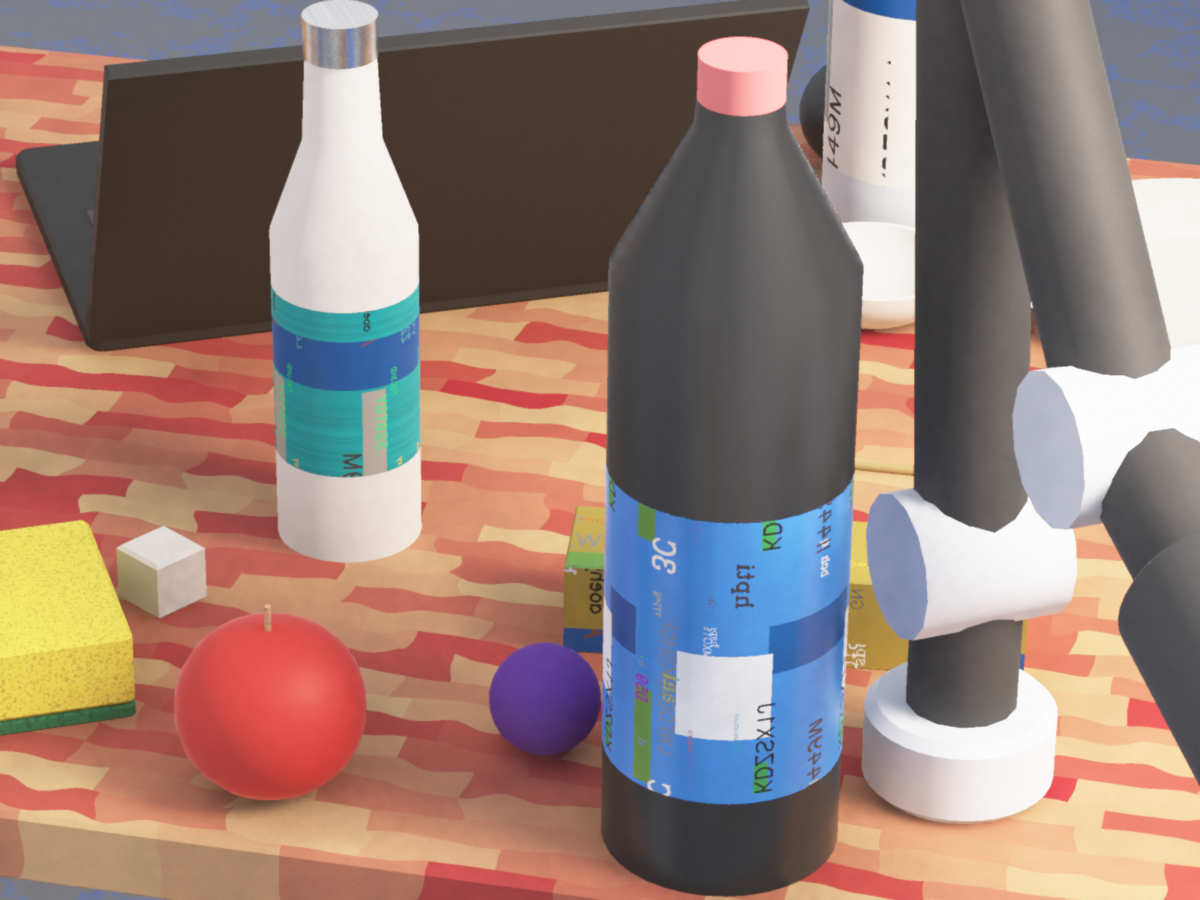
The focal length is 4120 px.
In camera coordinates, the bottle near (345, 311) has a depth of 1.65 metres.
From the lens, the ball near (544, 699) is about 1.55 metres away.
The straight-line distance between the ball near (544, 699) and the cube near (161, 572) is 0.19 metres.
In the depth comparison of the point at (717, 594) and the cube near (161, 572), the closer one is the point at (717, 594).
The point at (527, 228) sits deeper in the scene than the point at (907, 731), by 0.34 metres.
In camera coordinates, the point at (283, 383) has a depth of 1.68 metres.
